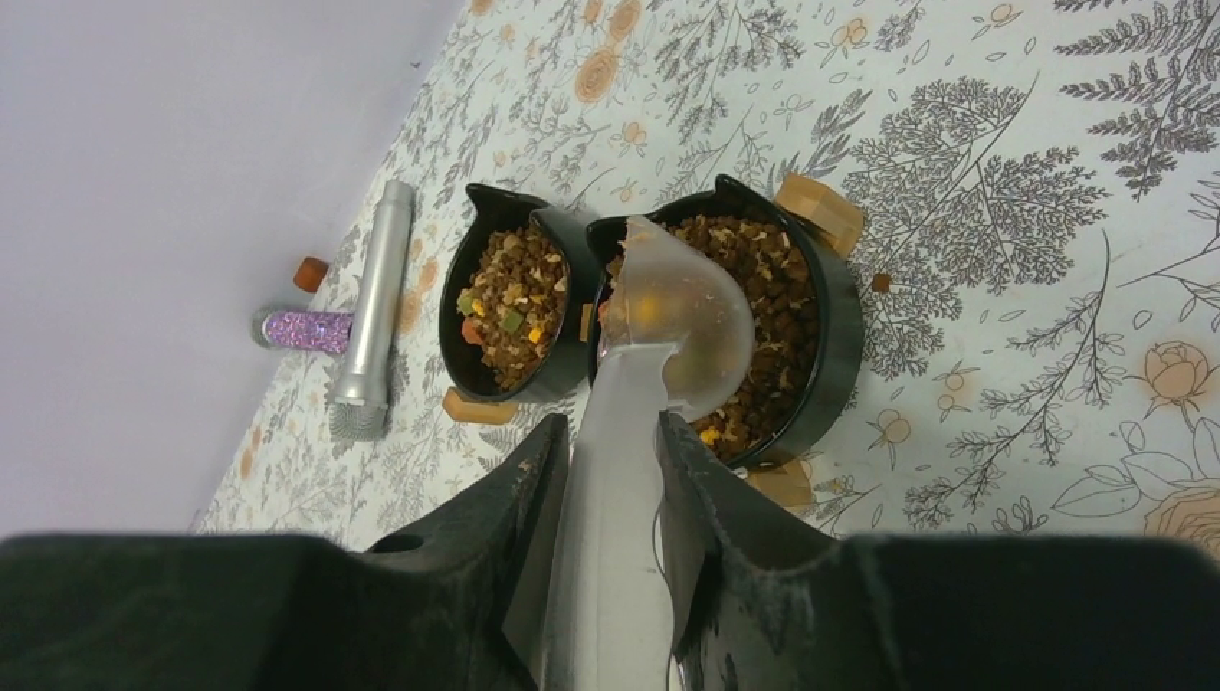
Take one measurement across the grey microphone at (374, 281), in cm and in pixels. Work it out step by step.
Actual span ≈ 23.4 cm
Opposite edges: (354, 439), (388, 181)
Span in the image = √((388 − 354)² + (439 − 181)²) = 260 px
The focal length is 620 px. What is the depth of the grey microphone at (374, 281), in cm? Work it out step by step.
Distance = focal length × actual span ÷ span in the image = 620 × 23.4 ÷ 260 = 55.8 cm
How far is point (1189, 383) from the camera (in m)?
0.204
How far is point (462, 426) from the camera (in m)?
0.472
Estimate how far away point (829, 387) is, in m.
0.244
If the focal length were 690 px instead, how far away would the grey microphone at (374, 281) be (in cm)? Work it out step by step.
Distance = focal length × actual span ÷ span in the image = 690 × 23.4 ÷ 260 = 62.1 cm
